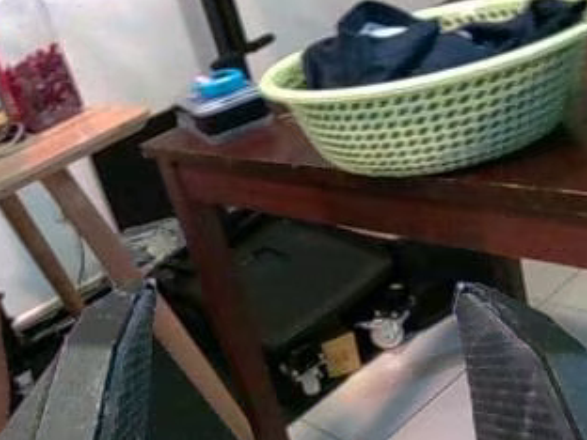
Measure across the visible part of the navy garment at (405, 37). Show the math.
Physical size ≈ 23.2 cm
Edges: (305, 51), (584, 13)
Size in pixels = √((584 - 305)² + (51 - 13)²) = 282 px
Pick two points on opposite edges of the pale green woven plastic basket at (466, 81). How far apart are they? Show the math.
Physical size ≈ 21.7 cm
Edges: (303, 129), (585, 48)
Size in pixels = √((585 - 303)² + (129 - 48)²) = 293 px
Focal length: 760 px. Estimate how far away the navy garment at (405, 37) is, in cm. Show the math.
Depth = focal length × physical size / size in pixels = 760 × 23.2 / 282 = 62.5 cm
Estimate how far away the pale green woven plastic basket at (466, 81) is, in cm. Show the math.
Depth = focal length × physical size / size in pixels = 760 × 21.7 / 293 = 56.3 cm
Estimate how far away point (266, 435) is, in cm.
109.8
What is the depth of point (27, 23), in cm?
113.9
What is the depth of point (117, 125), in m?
1.05
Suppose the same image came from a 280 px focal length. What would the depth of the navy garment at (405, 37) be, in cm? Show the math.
Depth = focal length × physical size / size in pixels = 280 × 23.2 / 282 = 23.0 cm
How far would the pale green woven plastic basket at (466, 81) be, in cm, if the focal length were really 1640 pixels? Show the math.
Depth = focal length × physical size / size in pixels = 1640 × 21.7 / 293 = 121.5 cm
